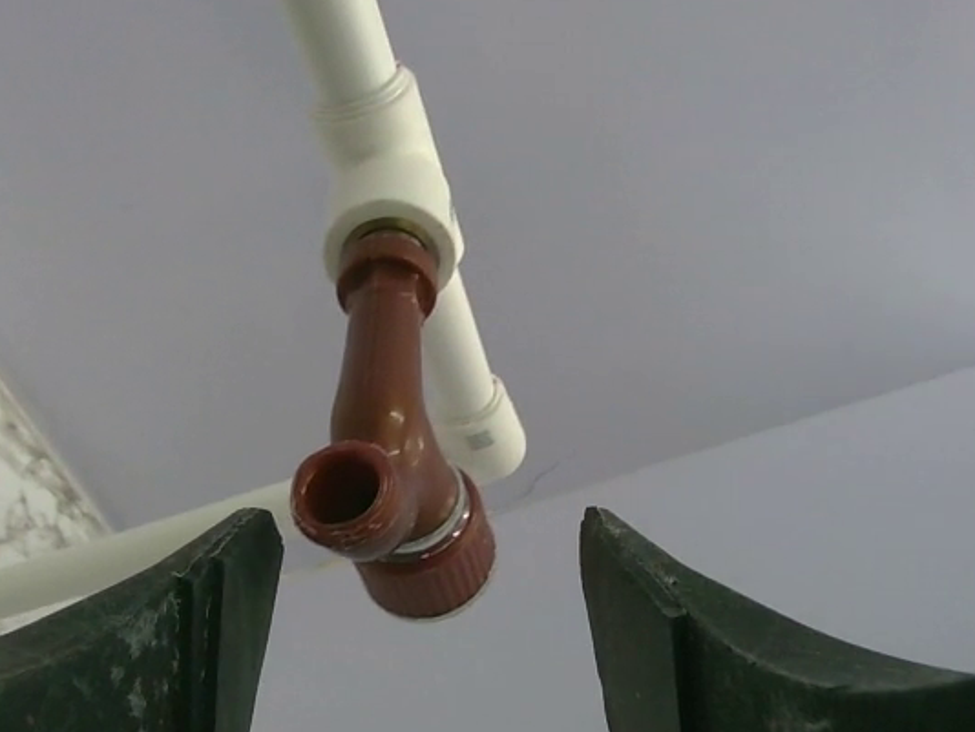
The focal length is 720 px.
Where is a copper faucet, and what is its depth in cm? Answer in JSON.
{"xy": [380, 497], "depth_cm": 12.9}
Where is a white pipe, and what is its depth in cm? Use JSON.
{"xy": [72, 572], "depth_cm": 34.5}
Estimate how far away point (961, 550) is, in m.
0.536
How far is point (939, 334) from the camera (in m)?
0.658
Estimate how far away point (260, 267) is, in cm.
56.9
